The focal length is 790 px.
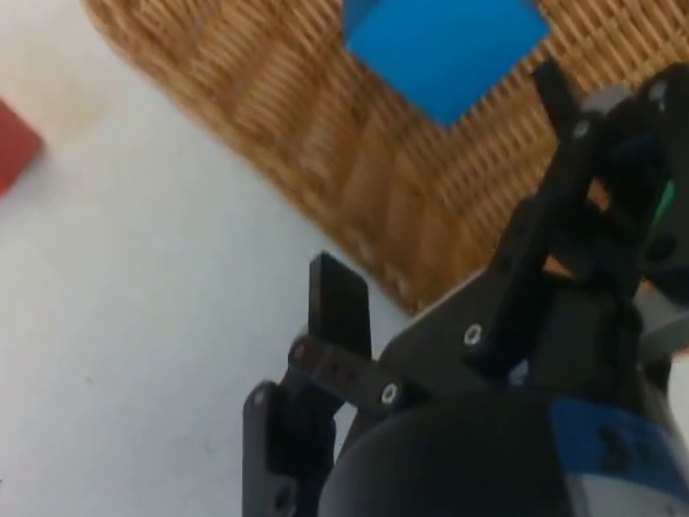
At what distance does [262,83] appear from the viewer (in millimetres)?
317

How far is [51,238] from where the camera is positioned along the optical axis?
0.40 m

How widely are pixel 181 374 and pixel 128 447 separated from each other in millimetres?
74

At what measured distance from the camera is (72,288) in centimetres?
41.8

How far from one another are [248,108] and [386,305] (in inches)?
6.05

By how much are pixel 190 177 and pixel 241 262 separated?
54 millimetres

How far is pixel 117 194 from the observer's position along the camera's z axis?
0.39 meters

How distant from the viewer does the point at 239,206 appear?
389 millimetres

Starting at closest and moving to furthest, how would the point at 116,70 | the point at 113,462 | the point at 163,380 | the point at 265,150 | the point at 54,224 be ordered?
the point at 265,150 → the point at 116,70 → the point at 54,224 → the point at 163,380 → the point at 113,462

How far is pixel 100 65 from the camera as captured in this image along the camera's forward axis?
34.8cm

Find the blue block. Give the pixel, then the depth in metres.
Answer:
[447, 29], 0.248 metres

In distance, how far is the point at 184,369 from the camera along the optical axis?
45.2cm

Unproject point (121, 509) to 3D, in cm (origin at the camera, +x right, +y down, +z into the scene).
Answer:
(-14.9, 16.8, 52.5)

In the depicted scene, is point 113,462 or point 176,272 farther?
point 113,462

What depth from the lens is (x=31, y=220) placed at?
394mm

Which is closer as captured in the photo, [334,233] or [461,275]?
[334,233]

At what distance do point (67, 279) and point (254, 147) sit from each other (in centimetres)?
16.5

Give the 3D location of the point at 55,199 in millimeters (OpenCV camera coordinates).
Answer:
(-141, -28, 387)
